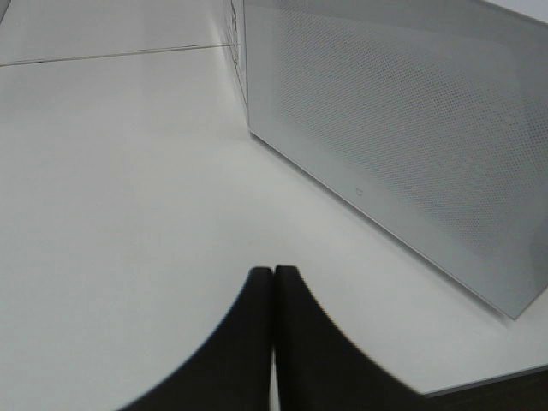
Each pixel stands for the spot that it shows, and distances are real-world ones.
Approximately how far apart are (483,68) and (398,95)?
0.068 m

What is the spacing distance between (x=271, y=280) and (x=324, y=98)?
30.8 cm

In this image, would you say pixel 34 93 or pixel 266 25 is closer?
pixel 266 25

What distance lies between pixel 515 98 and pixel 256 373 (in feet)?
0.857

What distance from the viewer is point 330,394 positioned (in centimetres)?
6.2

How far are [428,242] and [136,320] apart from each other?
0.872 ft

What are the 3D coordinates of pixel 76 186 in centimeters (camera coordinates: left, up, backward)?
(21.3, 0.1, -46.3)

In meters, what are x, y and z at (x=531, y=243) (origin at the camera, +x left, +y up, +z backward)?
(-0.183, -0.040, -0.303)

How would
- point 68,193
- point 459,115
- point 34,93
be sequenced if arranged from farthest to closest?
point 34,93
point 68,193
point 459,115

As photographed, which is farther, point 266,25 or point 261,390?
point 266,25

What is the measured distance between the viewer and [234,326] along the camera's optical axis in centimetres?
8.5

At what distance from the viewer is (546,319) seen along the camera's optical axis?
36.4 centimetres

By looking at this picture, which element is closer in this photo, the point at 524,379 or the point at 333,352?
the point at 333,352

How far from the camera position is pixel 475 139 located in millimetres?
296

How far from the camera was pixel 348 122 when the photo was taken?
38.3 cm

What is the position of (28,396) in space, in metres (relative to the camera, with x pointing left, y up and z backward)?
(0.183, -0.158, -0.320)

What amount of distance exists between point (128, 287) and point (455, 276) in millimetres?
293

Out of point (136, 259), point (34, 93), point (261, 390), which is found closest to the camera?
point (261, 390)

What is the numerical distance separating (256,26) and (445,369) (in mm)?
347

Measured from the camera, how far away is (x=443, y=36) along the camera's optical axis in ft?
0.914

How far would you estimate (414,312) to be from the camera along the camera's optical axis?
36.8cm

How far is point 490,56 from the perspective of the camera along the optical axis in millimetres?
262

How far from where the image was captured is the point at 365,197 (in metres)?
0.420
